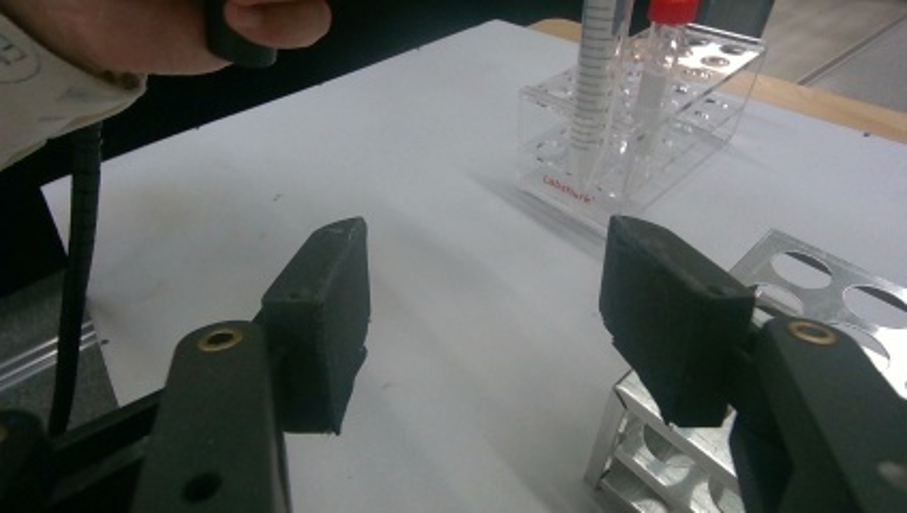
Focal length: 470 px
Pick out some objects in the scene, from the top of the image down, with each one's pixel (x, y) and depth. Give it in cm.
- clear graduated tube: [606, 22]; 22.3 cm
- red-capped test tube: [659, 52]; 23.1 cm
- clear acrylic tube rack: [713, 78]; 27.9 cm
- metal test tube rack: [644, 464]; 15.2 cm

